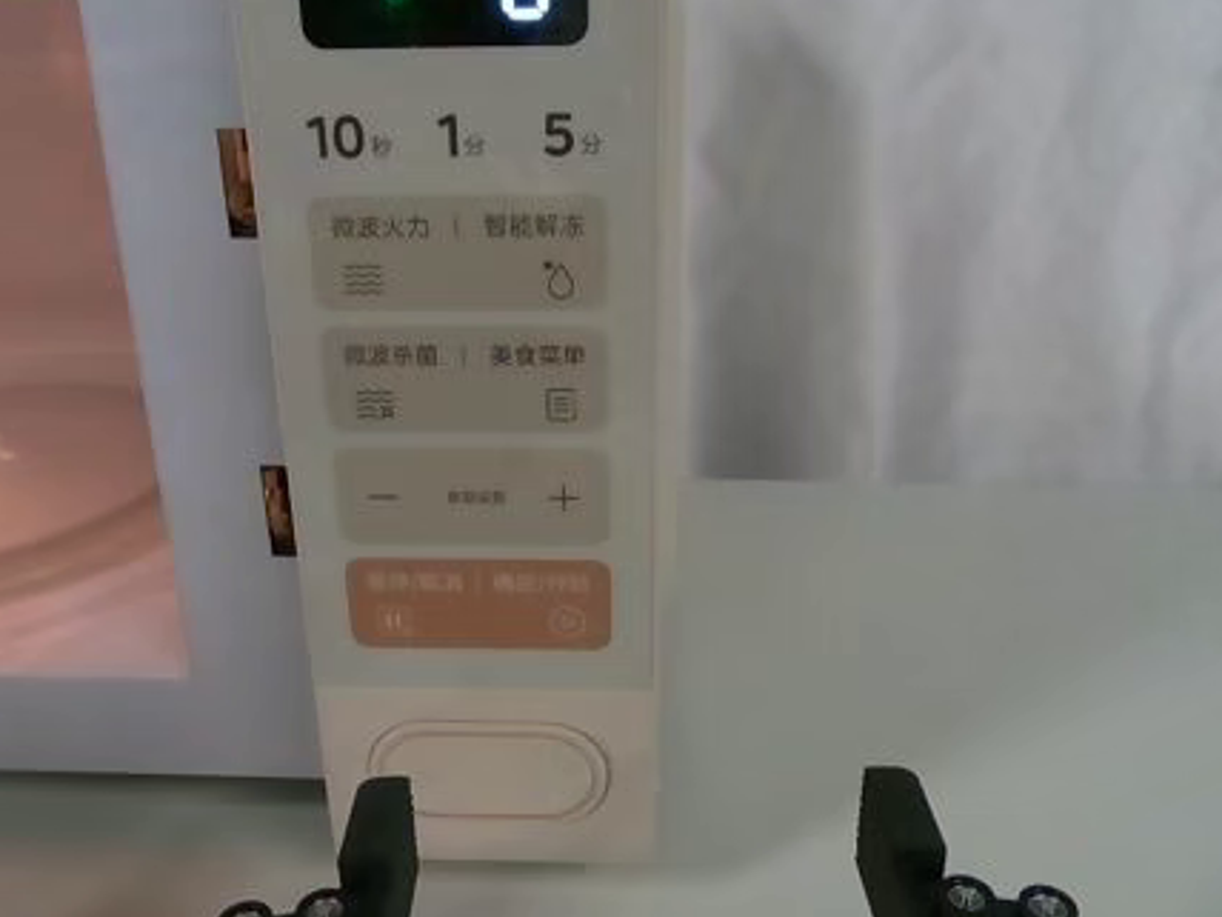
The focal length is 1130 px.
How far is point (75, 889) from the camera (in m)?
0.288
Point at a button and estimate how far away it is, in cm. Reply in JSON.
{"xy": [492, 772], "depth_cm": 26.8}
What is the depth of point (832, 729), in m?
0.348
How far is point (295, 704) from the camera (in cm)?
28.0
